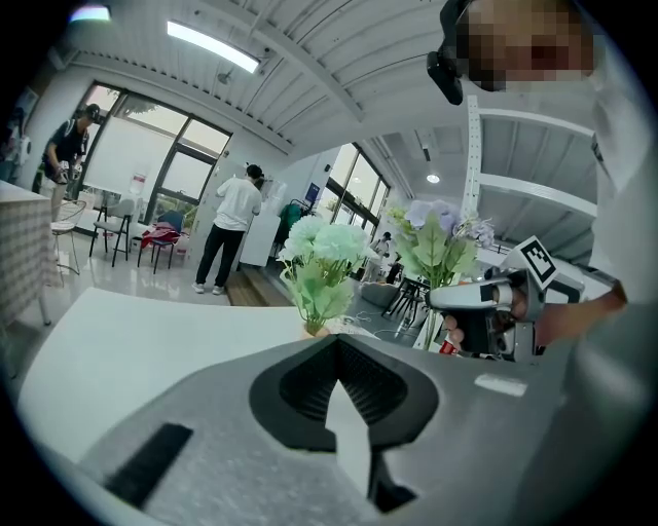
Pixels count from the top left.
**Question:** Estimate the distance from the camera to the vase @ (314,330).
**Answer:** 0.7 ft

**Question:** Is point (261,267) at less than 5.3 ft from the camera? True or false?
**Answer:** false

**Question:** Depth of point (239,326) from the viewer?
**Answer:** 1.1 ft

